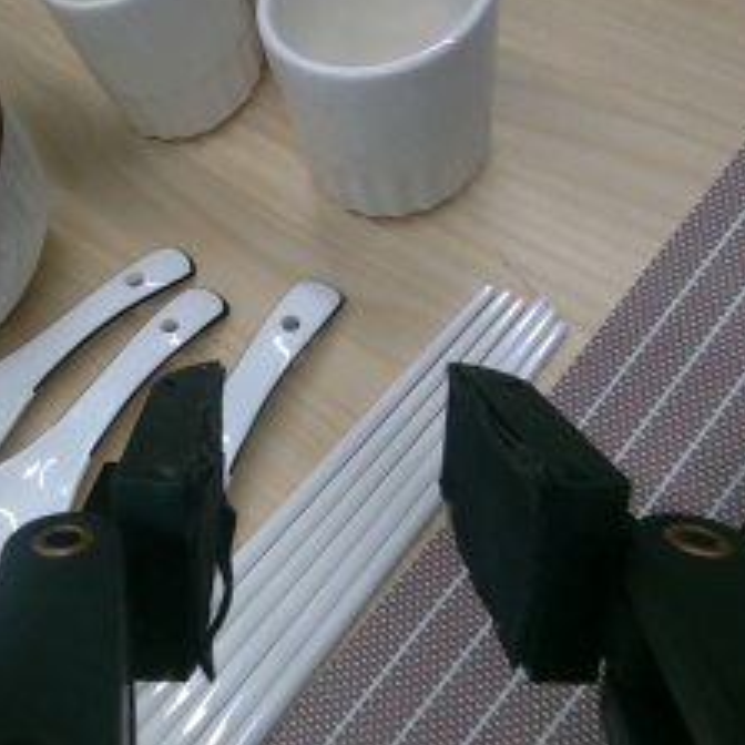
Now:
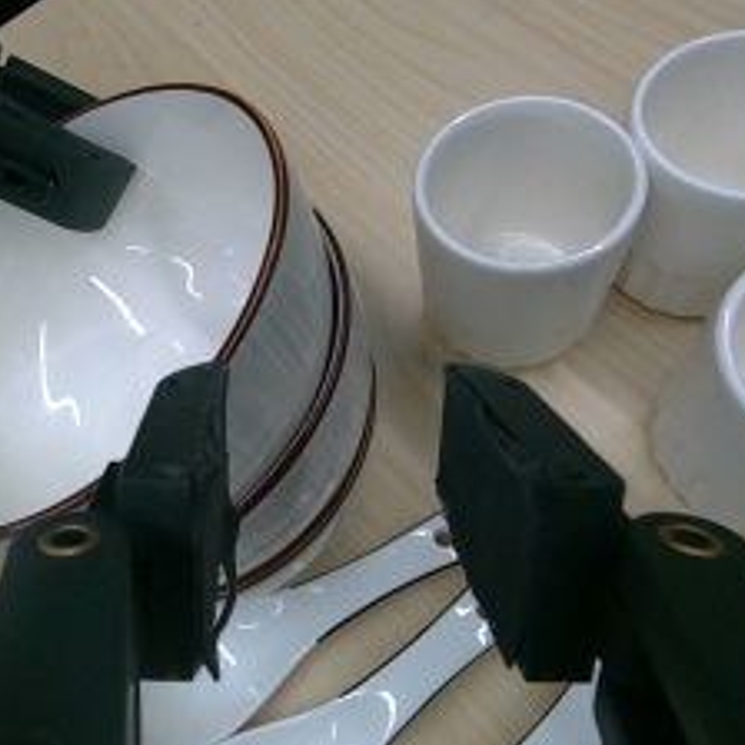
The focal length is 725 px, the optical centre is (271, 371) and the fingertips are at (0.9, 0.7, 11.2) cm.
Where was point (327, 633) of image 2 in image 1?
[42, 382]
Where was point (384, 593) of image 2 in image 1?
[85, 337]
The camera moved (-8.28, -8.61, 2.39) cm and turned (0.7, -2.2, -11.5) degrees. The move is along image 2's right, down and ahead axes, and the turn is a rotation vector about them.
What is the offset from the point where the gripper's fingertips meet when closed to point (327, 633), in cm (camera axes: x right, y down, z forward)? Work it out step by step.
In image 1: (42, 382)
Lens distortion: small
Without the rotation = (42, 382) rotated by (-0.7, 2.2, 11.5) degrees = (74, 348)
Parallax in y = 348 - 633 = -285 px
Pixels from centre = 348 - 371 = -23 px
Depth = (focal length * move down - pixels from centre * move ahead) / parallax = (725 * (-8.61) - (-23) * 2.39) / (-285) = (-6242.25 - (-54.97)) / (-285) = -6187.28 / (-285) = 21.7 cm
Right of the camera = (x - centre x) * depth / focal length = (327 - 271) * 21.7 / 725 = 1.7 cm
Down from the camera = (y - centre y) * depth / focal length = (633 - 371) * 21.7 / 725 = 7.8 cm
From the fingertips = (right, down, depth) - fingertips = (1.7, 7.8, 21.7) - (0.9, 0.7, 11.2) = (0.8, 7.1, 10.5) cm
Between the fingers? no
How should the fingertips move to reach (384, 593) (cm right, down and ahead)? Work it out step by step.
In image 1: (85, 337)
Lens distortion: small
Without the rotation = (85, 337) rotated by (-0.7, 2.2, 11.5) degrees = (124, 313)
Parallax in y = 313 - 593 = -280 px
Pixels from centre = 313 - 371 = -58 px
Depth = (focal length * move down - pixels from centre * move ahead) / parallax = (725 * (-8.61) - (-58) * 2.39) / (-280) = (-6242.25 - (-138.62)) / (-280) = -6103.63 / (-280) = 21.8 cm
Right of the camera = (x - centre x) * depth / focal length = (384 - 271) * 21.8 / 725 = 3.4 cm
Down from the camera = (y - centre y) * depth / focal length = (593 - 371) * 21.8 / 725 = 6.7 cm
From the fingertips = (right, down, depth) - fingertips = (3.4, 6.7, 21.8) - (0.9, 0.7, 11.2) = (2.5, 6.0, 10.6) cm
Between the fingers? no
